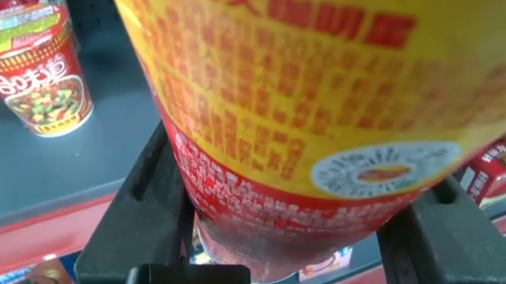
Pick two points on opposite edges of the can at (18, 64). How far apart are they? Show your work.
Real size ≈ 12.0 cm
Edge pixels: (4, 10), (36, 134)
Size in the image = sqrt((36 - 4)^2 + (134 - 10)^2) = 128 px
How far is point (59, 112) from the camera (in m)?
0.345
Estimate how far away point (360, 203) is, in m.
0.062
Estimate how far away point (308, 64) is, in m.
0.038
